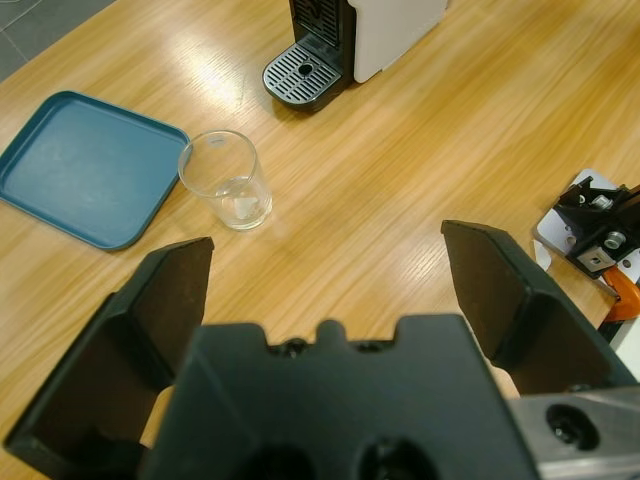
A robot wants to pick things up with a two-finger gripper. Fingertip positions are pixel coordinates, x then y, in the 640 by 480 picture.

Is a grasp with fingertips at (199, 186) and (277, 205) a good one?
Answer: No

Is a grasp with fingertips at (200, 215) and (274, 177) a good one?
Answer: Yes

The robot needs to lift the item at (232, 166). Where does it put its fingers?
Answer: [[186, 198], [264, 154]]

